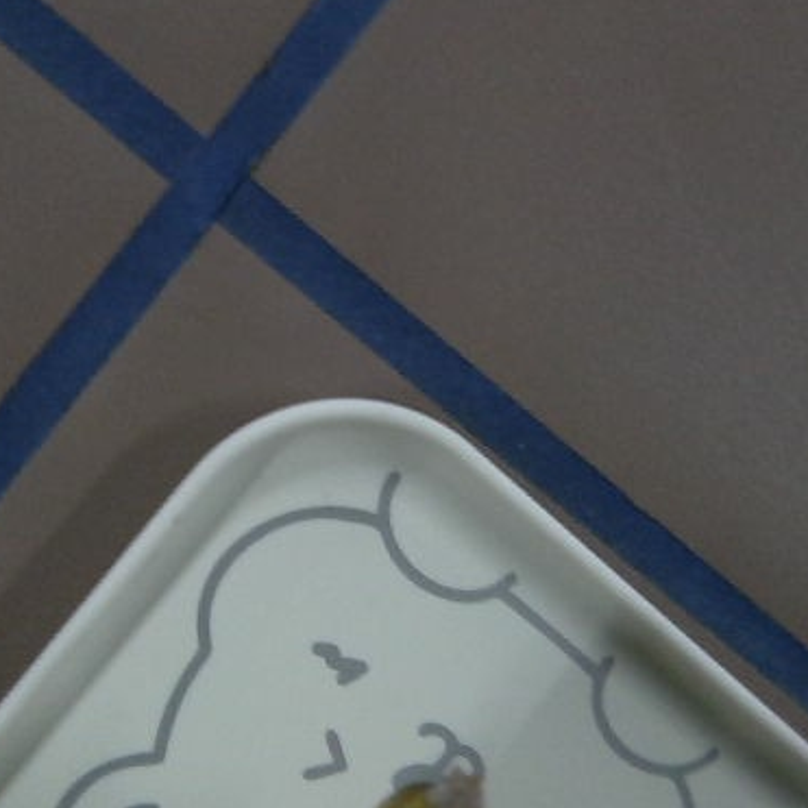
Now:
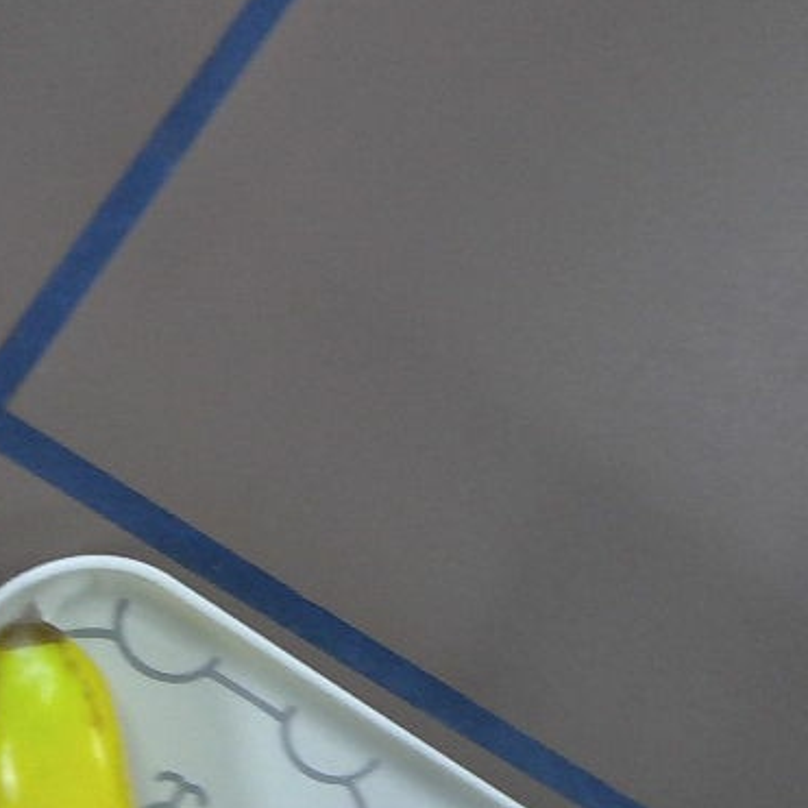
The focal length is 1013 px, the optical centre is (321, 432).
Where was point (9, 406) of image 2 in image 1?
[256, 173]
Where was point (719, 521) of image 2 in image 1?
out of view
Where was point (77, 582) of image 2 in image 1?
[338, 440]
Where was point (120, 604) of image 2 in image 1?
[390, 479]
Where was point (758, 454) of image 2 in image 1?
out of view
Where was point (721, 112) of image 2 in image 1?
out of view
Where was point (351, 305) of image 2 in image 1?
[752, 87]
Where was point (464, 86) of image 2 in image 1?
out of view
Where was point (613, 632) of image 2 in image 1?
out of view
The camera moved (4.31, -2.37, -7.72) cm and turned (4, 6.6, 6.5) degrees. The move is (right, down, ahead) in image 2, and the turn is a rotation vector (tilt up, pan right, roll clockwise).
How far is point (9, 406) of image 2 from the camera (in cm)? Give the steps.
Match in image 1: (256, 173)
Lens distortion: small
With the camera's turn undone = (256, 173) rotated by (-4, -6.6, -6.5) degrees = (114, 259)
Disparity in y = 259 − 406 = -147 px
Pixels from centre = 259 − 432 = -173 px
Depth = (focal length × move down − pixels from centre × move ahead) ÷ disparity = (1013 × (-2.37) − (-173) × (-7.72)) ÷ (-147) = (-2400.81 − 1335.56) ÷ (-147) = -3736.37 ÷ (-147) = 25.4 cm
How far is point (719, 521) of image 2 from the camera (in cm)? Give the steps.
Match in image 1: out of view, so can't triangulate
Depth ≈ 30.9 cm
